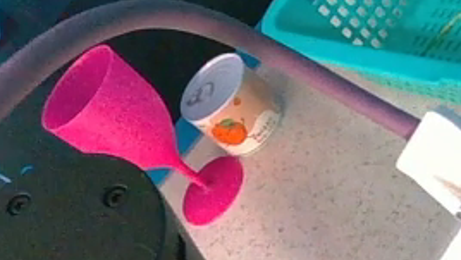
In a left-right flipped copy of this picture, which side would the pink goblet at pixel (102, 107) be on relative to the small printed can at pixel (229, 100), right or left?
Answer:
right
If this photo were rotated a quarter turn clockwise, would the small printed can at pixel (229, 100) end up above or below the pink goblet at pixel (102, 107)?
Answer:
below
